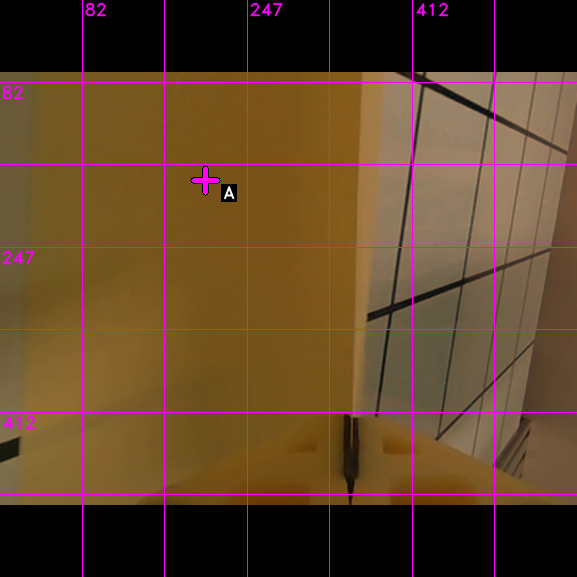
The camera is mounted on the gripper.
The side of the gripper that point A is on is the left.
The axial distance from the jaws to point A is 6 centimeters.
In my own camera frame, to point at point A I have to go up.
